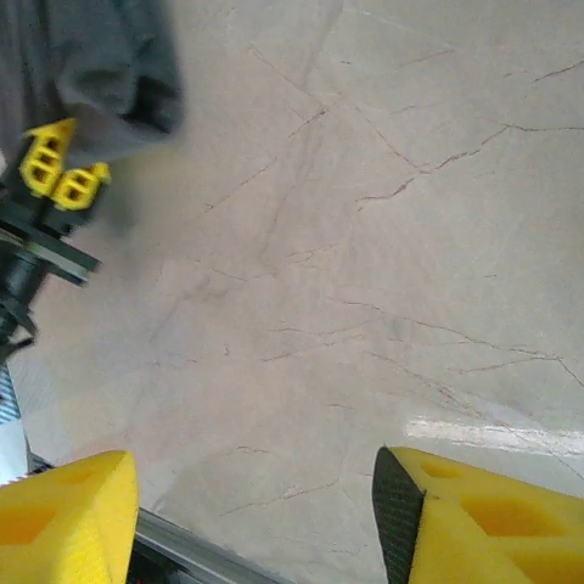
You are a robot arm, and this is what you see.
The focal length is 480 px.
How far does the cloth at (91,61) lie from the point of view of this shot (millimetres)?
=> ~283 millimetres
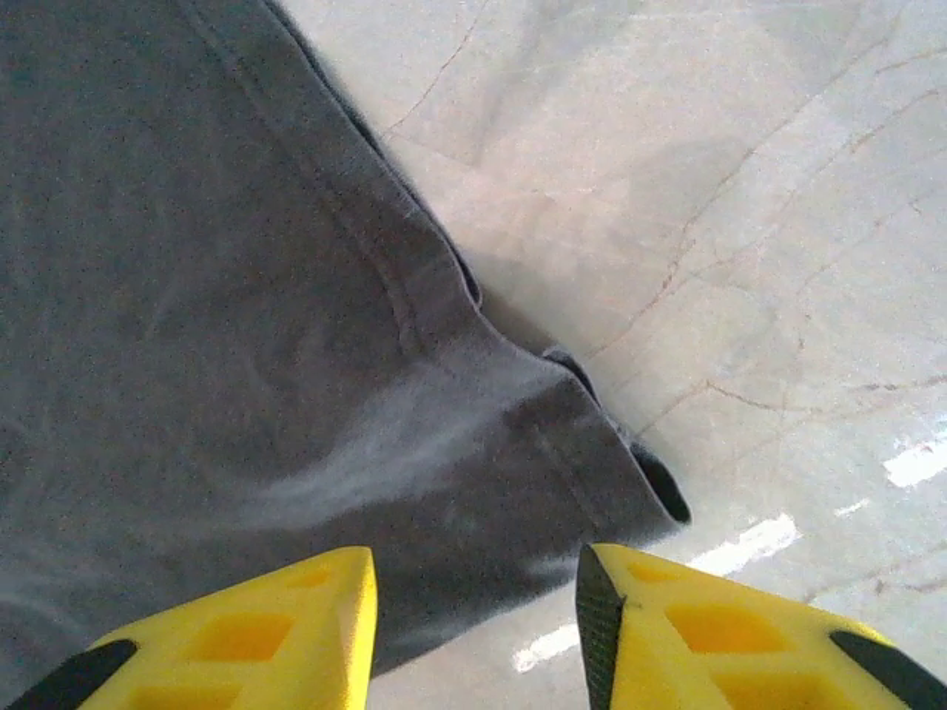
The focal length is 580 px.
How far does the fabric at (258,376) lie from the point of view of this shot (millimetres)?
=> ~185 millimetres
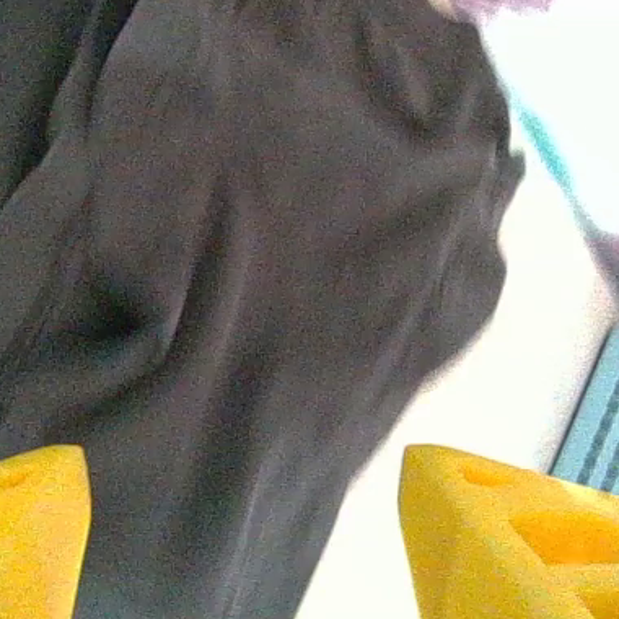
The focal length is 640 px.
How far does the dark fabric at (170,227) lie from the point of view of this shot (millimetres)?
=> ~198 millimetres
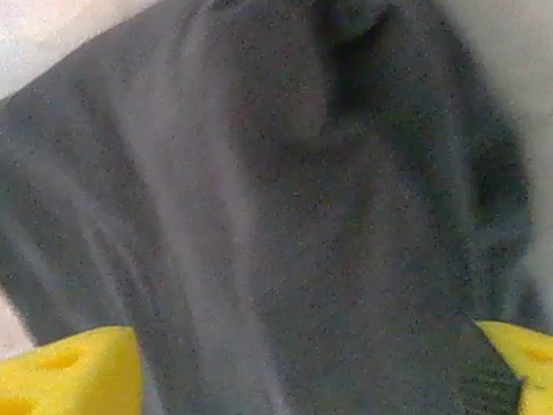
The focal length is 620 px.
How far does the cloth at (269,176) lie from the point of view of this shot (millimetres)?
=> ~143 millimetres
